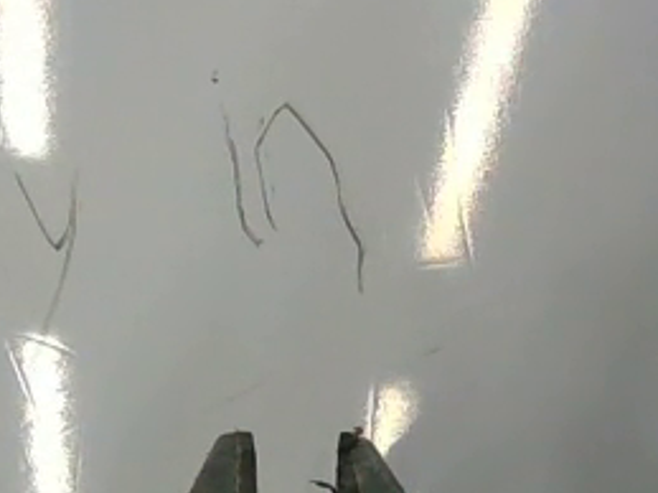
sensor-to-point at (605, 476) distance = 19.8 cm.
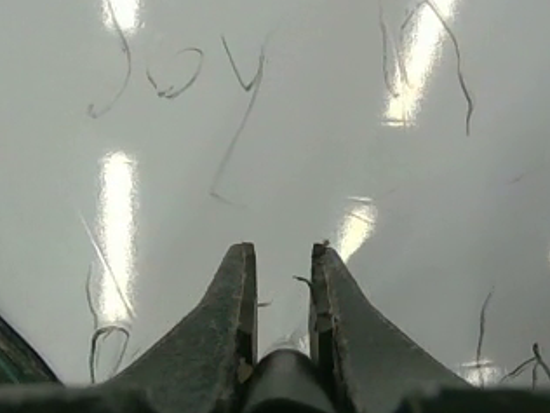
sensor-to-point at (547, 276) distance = 20.3 cm.
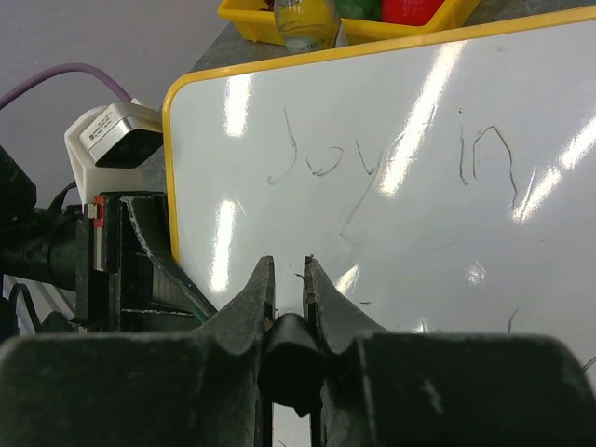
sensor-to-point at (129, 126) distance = 22.2 cm.
